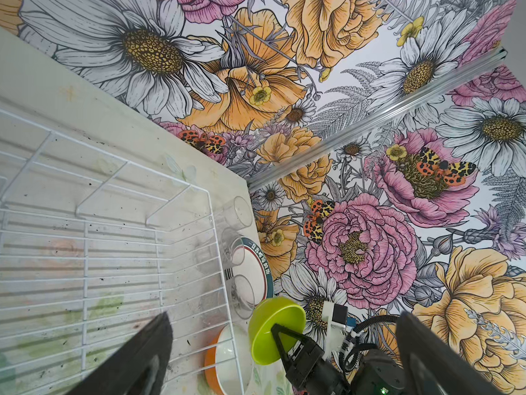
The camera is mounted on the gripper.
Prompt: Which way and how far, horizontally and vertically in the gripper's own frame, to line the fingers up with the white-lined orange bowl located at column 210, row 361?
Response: left by 134 millimetres, then down by 356 millimetres

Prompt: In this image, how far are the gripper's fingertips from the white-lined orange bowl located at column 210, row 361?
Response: roughly 427 millimetres

